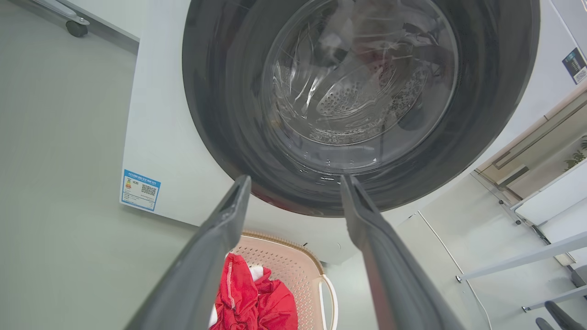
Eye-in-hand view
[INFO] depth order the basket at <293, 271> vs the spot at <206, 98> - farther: the basket at <293, 271>
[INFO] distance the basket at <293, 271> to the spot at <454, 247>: 47 inches
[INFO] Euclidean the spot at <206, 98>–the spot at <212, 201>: 10 inches
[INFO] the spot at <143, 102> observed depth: 14 inches
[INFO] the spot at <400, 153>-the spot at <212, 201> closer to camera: the spot at <400, 153>
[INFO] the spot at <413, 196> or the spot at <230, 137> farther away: the spot at <413, 196>
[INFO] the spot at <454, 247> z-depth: 49 inches
